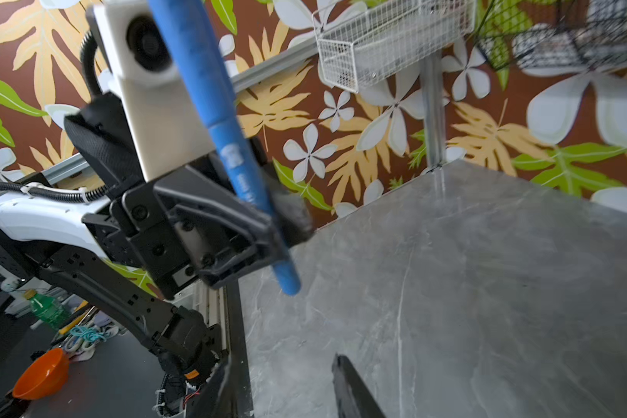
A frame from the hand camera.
the ribbed black hose at column 72, row 197 offset left or right (cm; count right as positive): -24.8
fingertip plane to the ribbed black hose at column 72, row 197 (cm): 22.2
